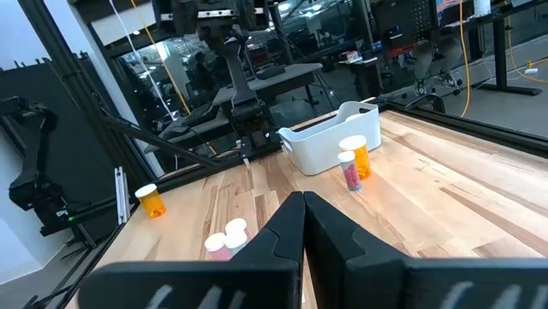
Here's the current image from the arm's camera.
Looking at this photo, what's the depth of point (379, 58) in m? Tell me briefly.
From the lens, point (379, 58) is about 2.30 m away.
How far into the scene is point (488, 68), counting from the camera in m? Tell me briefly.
The camera sees point (488, 68) at a depth of 3.17 m.
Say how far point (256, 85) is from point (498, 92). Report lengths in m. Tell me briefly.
The straight-line distance between point (256, 85) and point (498, 92) is 2.84 m.
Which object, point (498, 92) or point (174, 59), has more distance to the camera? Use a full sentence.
Given point (498, 92) and point (174, 59), the farther one from the lens is point (174, 59).
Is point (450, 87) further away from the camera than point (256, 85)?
Yes
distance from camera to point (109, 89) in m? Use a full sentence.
The distance from the camera to point (109, 89) comes out to 2.98 m.
